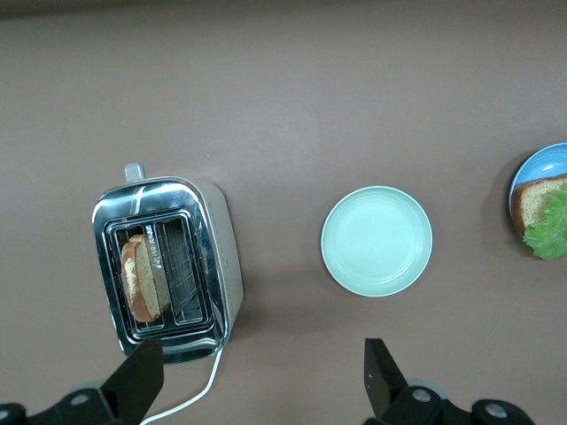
width (the pale green plate @ 377,241): 19.9 centimetres.
deeper object, the toaster @ 207,266 vs the blue plate @ 541,164: The blue plate.
the pale green plate @ 377,241 depth (from camera): 62.2 centimetres.
